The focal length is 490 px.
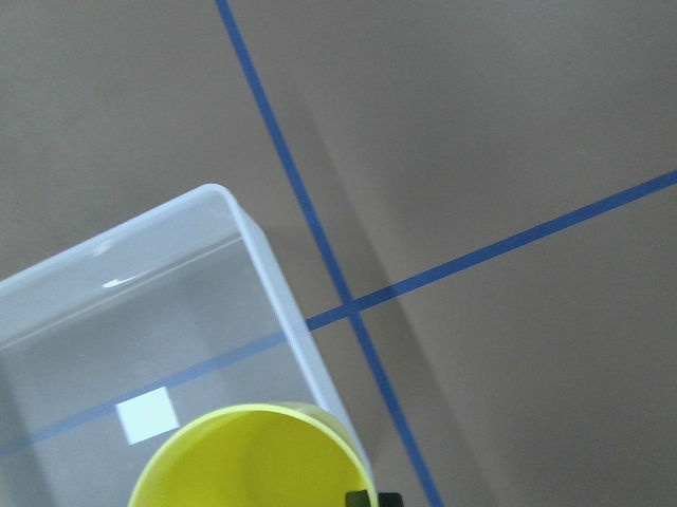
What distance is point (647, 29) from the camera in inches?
15.47

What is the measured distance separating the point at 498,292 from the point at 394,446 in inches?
5.69

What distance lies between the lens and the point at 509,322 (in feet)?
1.248

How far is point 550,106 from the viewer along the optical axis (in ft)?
1.292

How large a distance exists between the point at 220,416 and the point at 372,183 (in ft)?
0.810

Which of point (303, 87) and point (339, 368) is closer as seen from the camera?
point (339, 368)

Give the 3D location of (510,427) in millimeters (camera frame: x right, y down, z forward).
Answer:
(130, 130, 373)

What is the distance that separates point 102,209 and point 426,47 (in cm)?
30.7

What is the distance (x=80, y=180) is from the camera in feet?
1.400

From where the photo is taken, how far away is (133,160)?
1.390 feet

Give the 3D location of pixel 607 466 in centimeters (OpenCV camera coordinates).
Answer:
(19.9, 15.6, 36.4)

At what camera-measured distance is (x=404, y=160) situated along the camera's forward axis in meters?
0.401

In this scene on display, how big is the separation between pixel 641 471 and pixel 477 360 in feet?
0.465

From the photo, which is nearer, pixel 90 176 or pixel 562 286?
pixel 562 286

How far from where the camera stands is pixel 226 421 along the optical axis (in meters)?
0.218

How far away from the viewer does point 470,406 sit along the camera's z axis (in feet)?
1.238

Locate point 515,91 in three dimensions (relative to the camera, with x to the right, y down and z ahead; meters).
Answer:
(0.143, -0.134, 0.398)

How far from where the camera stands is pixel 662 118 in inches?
15.14

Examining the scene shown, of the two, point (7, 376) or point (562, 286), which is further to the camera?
point (7, 376)

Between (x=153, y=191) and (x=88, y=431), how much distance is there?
0.675 feet

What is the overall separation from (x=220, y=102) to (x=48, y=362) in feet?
0.865
